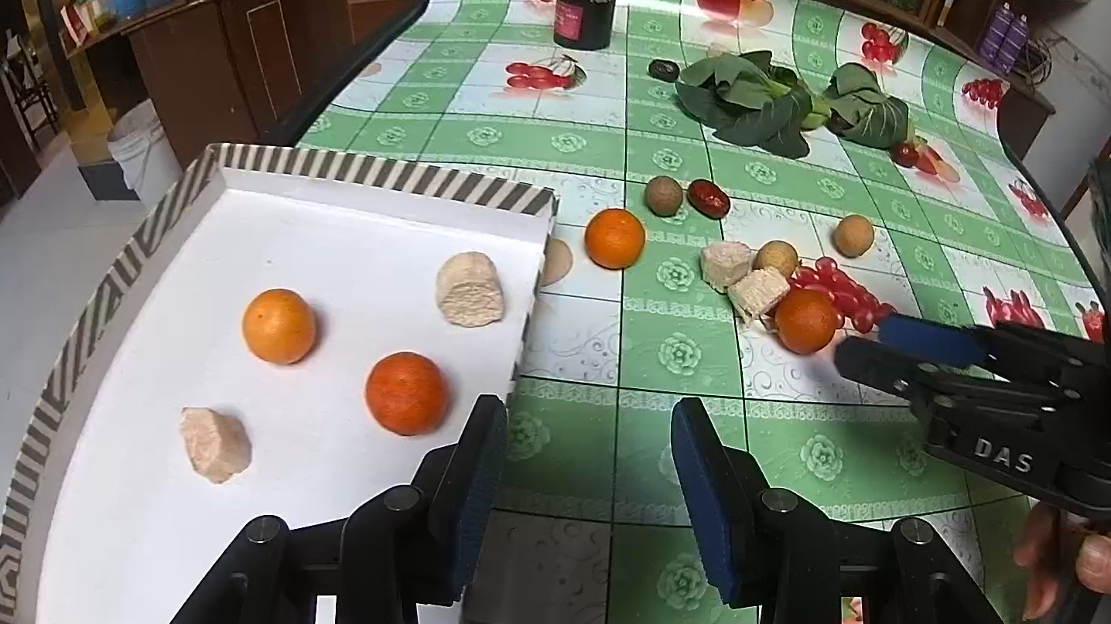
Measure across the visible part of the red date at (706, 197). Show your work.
Physical size ~ 2.8 cm
Edge pixels: (690, 184), (726, 214)
Size in the image = sqrt((726 - 690)**2 + (214 - 184)**2) = 47 px
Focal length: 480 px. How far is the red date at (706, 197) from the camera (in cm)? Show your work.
Distance from the camera = focal length * physical size / size in the image = 480 * 2.8 / 47 = 28.6 cm
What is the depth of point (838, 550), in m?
0.062
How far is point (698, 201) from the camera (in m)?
0.277
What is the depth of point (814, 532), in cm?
6.8
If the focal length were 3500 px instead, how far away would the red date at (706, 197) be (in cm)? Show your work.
Distance from the camera = focal length * physical size / size in the image = 3500 * 2.8 / 47 = 208.5 cm
